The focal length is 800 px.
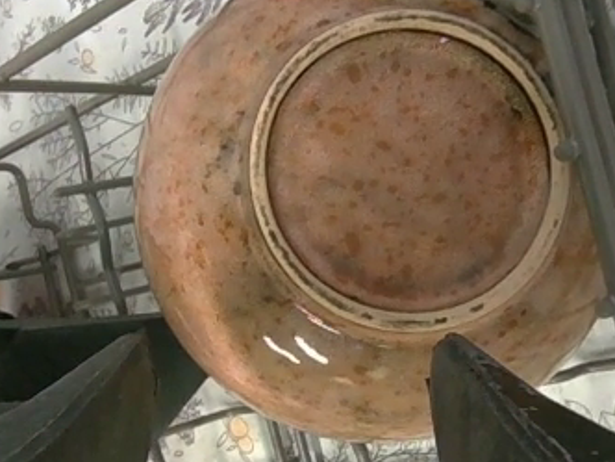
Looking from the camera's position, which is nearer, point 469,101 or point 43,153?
point 469,101

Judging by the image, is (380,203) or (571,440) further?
(380,203)

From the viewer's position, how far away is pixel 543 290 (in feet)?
0.556

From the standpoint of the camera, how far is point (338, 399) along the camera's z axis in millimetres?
176

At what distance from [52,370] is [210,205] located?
9.3 cm

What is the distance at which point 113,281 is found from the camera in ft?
1.165

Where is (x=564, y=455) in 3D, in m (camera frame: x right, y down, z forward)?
(0.028, 0.024, 0.086)

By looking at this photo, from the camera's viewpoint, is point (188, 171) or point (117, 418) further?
point (188, 171)

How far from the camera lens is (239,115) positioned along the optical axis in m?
0.168

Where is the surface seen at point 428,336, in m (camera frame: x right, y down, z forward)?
(0.024, 0.021, 0.162)

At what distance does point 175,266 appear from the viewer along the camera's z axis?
7.05 inches

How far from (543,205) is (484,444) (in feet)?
0.236

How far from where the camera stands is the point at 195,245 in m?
0.174

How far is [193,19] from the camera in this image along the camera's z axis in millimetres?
322

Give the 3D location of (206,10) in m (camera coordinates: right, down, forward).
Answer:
(-0.040, -0.087, 0.317)

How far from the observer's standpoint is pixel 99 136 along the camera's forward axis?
36.2 centimetres

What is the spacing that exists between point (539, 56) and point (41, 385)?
0.534 feet

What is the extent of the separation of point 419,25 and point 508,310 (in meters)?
0.061

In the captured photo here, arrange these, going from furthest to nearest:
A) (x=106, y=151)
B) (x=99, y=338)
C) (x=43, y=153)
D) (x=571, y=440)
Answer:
1. (x=43, y=153)
2. (x=106, y=151)
3. (x=99, y=338)
4. (x=571, y=440)

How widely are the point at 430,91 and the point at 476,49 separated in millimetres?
13

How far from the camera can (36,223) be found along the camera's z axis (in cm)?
37.7

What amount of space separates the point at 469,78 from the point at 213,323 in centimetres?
7.5

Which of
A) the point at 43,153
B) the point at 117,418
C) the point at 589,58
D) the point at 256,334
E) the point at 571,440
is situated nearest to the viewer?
the point at 571,440
